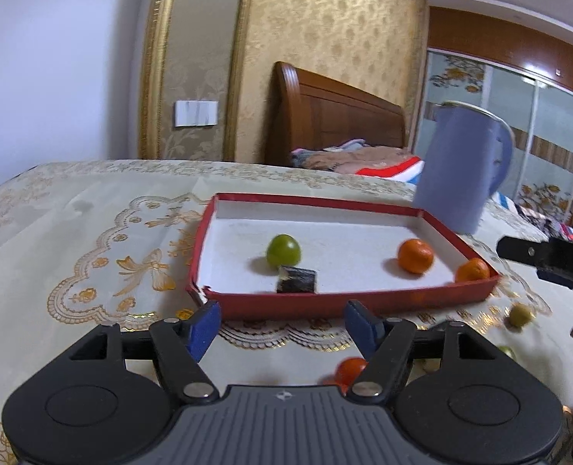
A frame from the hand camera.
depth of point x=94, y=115 713 mm
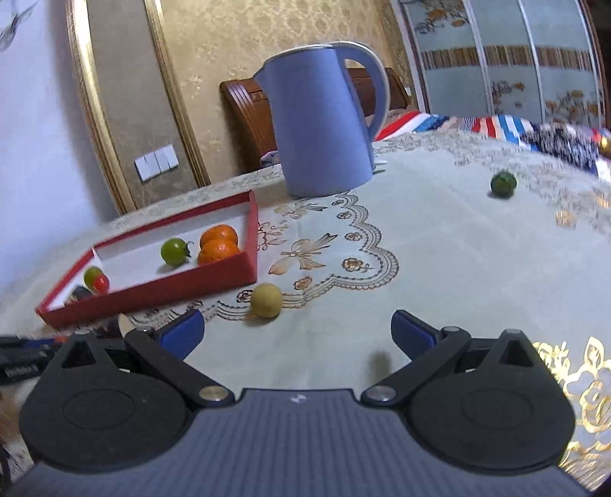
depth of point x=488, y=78 2309 mm
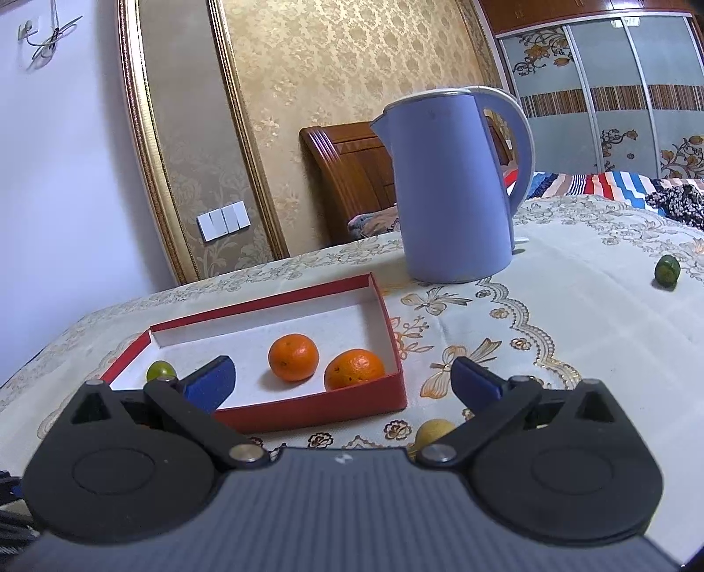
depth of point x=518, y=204 388 mm
